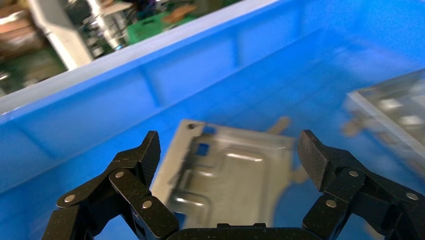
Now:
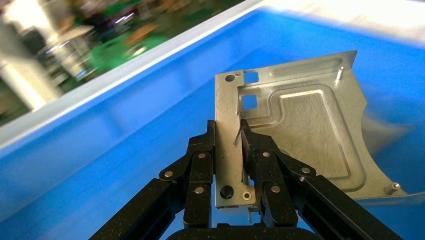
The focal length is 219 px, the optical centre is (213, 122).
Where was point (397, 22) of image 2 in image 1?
out of view
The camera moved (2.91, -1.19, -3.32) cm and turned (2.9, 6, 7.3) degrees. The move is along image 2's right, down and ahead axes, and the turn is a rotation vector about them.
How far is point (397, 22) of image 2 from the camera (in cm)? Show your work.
Same point in image 1: out of view, so can't triangulate
Depth ≈ 45.4 cm
